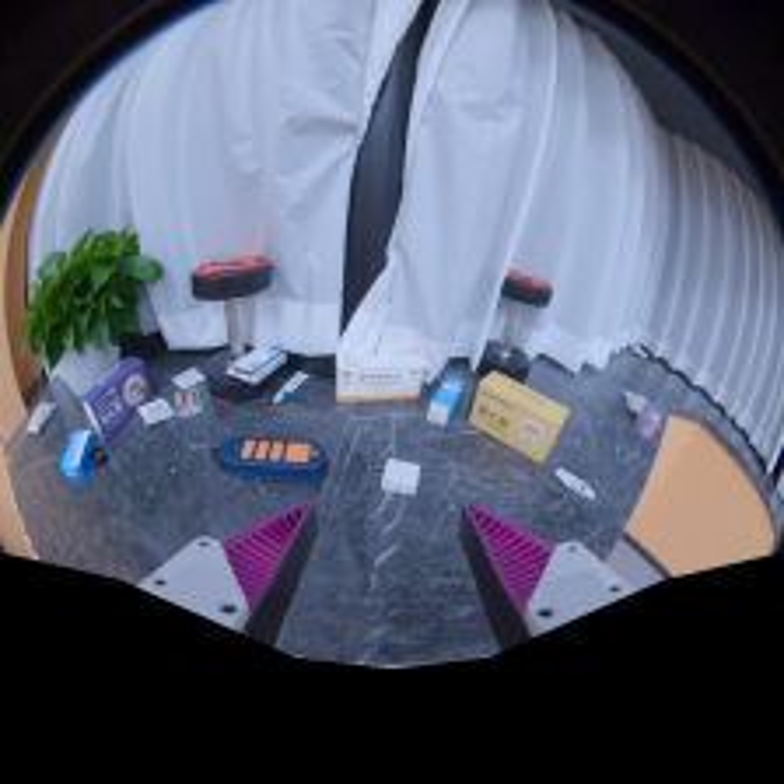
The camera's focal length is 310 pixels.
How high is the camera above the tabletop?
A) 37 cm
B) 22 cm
A)
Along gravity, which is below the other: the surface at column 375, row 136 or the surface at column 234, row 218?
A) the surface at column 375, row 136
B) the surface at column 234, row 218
B)
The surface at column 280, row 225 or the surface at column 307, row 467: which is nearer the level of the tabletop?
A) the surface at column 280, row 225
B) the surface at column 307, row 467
B)
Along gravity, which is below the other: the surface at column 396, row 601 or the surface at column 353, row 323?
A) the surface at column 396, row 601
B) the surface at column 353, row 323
A)
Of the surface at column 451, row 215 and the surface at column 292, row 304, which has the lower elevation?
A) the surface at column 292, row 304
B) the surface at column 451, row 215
A)
